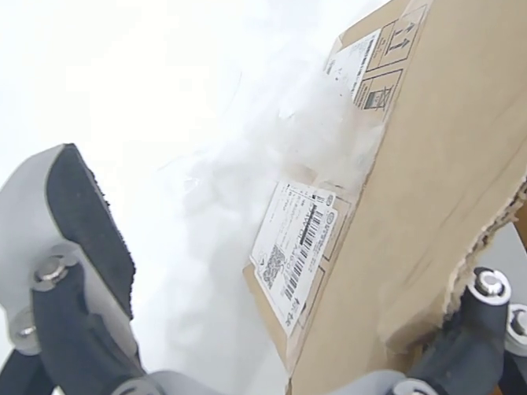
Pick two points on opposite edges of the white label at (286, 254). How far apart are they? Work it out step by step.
Real size ≈ 8.0 cm
Endpoints: (269, 300), (312, 187)
Size in the image = √((312 - 269)² + (300 - 187)²) = 121 px
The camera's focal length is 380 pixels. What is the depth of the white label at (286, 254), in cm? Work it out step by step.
Distance from the camera = focal length × real size / size in the image = 380 × 8.0 / 121 = 25.1 cm
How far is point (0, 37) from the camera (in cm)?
28.0
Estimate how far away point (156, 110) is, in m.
0.313
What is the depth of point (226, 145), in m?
0.329
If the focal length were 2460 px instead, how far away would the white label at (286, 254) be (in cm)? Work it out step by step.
Distance from the camera = focal length × real size / size in the image = 2460 × 8.0 / 121 = 162.6 cm
